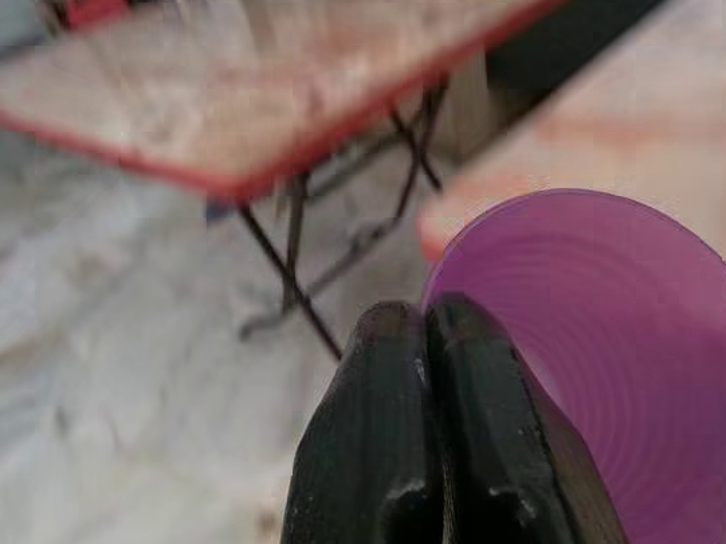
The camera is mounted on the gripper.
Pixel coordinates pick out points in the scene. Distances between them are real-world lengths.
dist the spot at x=463, y=431 to the spot at x=495, y=2? 53.6 cm
Of the spot at x=611, y=122 and the spot at x=495, y=2, which has the smaller depth? the spot at x=611, y=122
Who's closer to the camera, the spot at x=463, y=431 or the spot at x=580, y=87? the spot at x=463, y=431
Find the depth of the spot at x=709, y=536. 9.7 cm
